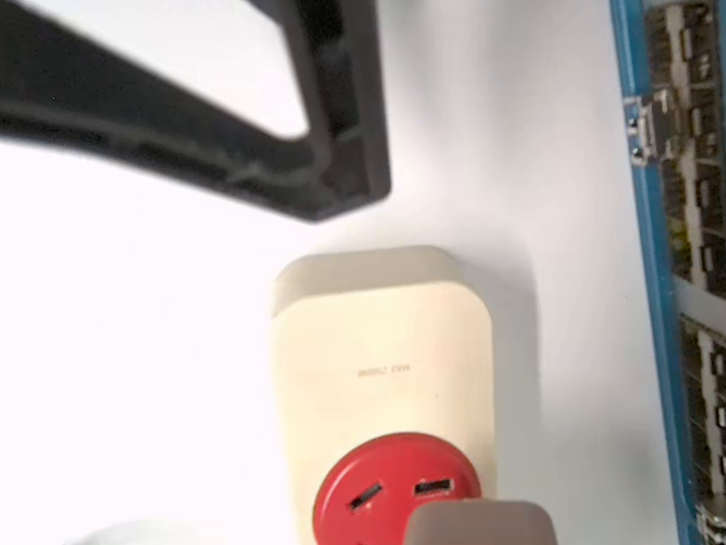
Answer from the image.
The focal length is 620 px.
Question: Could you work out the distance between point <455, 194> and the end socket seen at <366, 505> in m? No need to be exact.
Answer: 0.07 meters.

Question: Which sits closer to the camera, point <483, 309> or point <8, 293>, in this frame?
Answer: Point <483, 309>.

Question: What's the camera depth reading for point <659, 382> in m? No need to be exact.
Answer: 0.16 meters.

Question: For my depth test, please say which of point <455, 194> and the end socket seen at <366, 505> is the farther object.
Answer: Point <455, 194>.

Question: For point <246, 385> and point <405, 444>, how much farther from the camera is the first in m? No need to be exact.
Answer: 0.03 meters.

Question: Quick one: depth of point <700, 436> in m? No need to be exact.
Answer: 0.15 meters.

